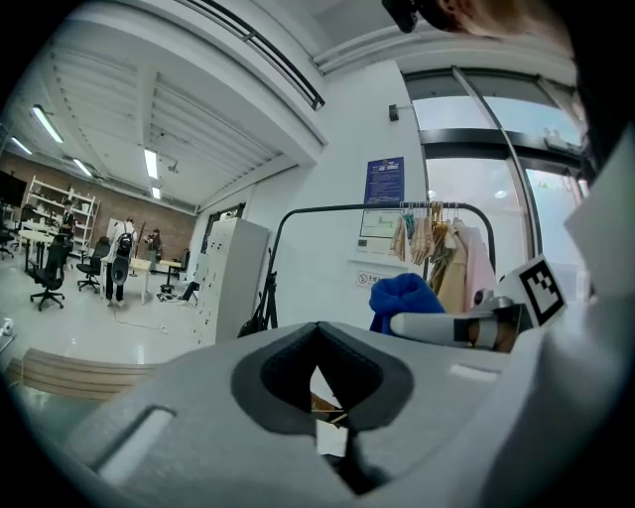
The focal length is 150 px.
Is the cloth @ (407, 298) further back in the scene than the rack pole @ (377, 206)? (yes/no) no
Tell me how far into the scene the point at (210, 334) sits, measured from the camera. 133.5 cm
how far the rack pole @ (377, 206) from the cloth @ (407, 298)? 54.2 cm
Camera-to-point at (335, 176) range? 131.9 cm
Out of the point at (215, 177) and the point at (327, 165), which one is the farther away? the point at (215, 177)
